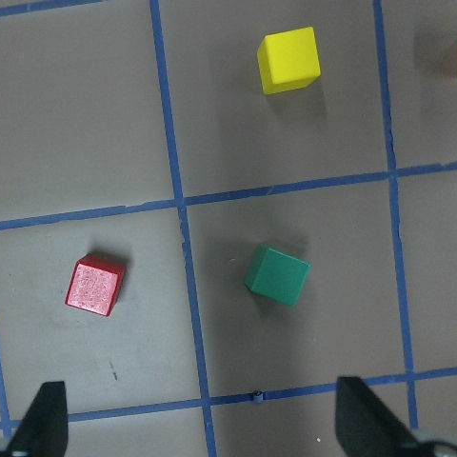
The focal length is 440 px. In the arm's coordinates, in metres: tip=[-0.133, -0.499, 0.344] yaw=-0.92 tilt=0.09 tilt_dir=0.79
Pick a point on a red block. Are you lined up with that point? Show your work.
Red block: pixel (96, 281)
Going straight down, the gripper lands at: (180, 272)
Offset right in the picture ≈ -0.089 m
Offset up in the picture ≈ -0.003 m
Picture right, in the arm's axes = (cos(yaw), sin(yaw)) = (cos(-0.92), sin(-0.92)) = (0.606, -0.796)
Picture up, in the arm's axes = (-sin(yaw), cos(yaw)) = (0.796, 0.606)
Move = offset right * picture right + offset up * picture up = -0.089 * (0.606, -0.796) + (-0.003) * (0.796, 0.606) = (-0.056, 0.069) m
Goal = tip + move = (-0.133, -0.499) + (-0.056, 0.069) = (-0.189, -0.430) m
Distance to move = sqrt((-0.056)^2 + 0.069^2) = 0.089 m
Lined up (within 0.02 m)? 0.089 >= 0.02, so no
